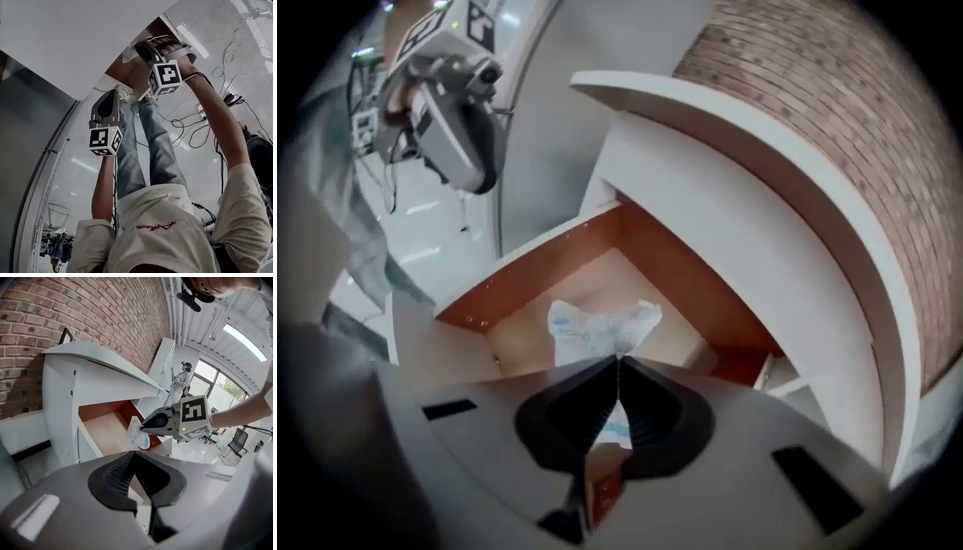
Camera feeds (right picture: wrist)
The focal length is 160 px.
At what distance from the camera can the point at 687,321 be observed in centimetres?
25.2

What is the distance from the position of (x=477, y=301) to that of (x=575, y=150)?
20.23 inches

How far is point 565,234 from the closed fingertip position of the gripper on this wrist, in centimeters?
15.1

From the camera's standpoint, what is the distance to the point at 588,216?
0.202 meters

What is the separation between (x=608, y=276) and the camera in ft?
0.903

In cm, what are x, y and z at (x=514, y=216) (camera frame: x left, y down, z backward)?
(36.6, -20.0, -45.8)

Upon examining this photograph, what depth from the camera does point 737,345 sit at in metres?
0.189

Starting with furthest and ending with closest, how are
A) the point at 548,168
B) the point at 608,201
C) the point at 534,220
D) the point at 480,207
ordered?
the point at 534,220
the point at 548,168
the point at 480,207
the point at 608,201

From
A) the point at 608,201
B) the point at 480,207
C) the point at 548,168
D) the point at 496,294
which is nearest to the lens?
the point at 496,294

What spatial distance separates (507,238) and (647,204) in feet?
1.862

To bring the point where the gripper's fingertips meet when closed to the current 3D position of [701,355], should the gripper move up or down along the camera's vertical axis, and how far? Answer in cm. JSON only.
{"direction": "down", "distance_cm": 7.3}

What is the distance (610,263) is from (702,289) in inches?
6.25

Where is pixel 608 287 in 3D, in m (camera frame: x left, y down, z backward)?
(0.026, 0.018, -0.268)

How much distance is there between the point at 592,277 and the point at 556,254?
0.082 metres

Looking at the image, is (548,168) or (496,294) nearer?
(496,294)

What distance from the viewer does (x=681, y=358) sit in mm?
225

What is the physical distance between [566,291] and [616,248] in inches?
4.70

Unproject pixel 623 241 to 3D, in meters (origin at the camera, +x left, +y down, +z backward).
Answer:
(0.000, -0.059, -0.275)

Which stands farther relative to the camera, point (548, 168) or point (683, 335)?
point (548, 168)

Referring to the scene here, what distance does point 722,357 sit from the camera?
22.1 centimetres

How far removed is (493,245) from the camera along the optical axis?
479 millimetres

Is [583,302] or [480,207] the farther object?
[480,207]

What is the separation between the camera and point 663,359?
22.4 cm

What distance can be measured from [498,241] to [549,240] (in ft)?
1.564

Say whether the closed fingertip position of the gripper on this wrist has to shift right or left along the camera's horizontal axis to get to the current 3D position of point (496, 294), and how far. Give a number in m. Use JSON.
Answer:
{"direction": "left", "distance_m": 0.155}

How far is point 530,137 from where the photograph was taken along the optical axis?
1.000 feet

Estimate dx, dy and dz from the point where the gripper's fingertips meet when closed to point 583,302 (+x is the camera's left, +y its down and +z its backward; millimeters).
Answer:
(57, -11, -145)
